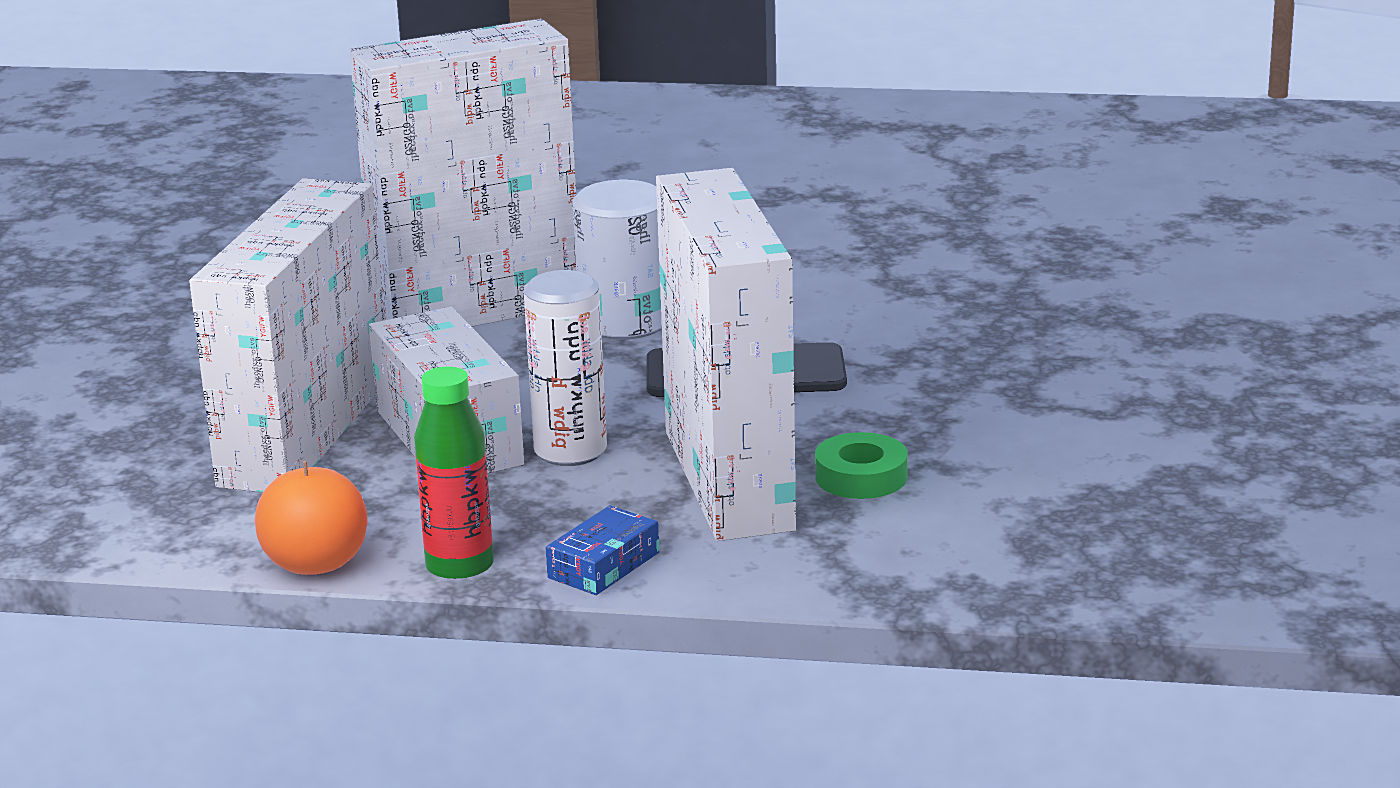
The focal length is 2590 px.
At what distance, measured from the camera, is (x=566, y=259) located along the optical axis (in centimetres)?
209.3

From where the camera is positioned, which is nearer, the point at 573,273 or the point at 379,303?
the point at 573,273

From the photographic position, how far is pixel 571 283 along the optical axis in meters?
1.82

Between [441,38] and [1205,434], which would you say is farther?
[441,38]

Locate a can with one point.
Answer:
(621, 254)

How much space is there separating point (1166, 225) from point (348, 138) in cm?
78.8

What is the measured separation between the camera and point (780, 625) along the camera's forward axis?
5.451 feet

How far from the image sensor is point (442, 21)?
4.66 m

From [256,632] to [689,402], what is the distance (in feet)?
5.52

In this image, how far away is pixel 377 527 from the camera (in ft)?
5.86

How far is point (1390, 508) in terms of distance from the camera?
176.9cm

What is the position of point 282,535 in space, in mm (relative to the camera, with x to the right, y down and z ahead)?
(-273, 93, 1693)

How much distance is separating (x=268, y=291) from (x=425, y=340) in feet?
0.51

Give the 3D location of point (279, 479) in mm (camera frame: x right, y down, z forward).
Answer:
(-279, 57, 1715)

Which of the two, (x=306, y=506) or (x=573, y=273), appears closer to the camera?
(x=306, y=506)

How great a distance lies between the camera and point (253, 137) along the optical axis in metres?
2.50

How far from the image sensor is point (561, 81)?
202.8 cm

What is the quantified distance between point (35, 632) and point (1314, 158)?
1.82 metres
